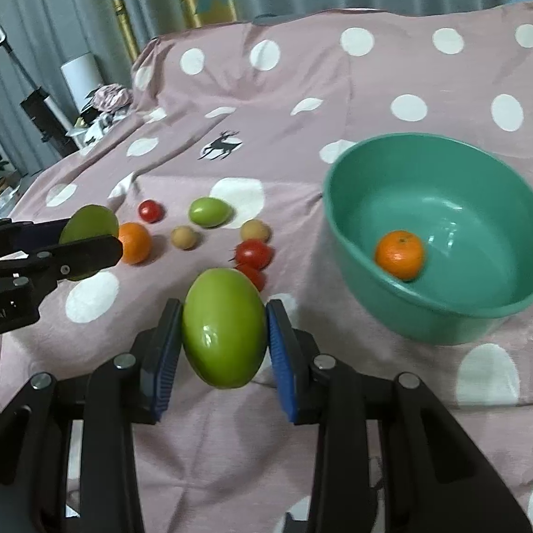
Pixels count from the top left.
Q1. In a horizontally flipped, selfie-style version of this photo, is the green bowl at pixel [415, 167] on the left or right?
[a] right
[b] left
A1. [b]

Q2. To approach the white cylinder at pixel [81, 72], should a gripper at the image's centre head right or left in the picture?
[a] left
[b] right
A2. [a]

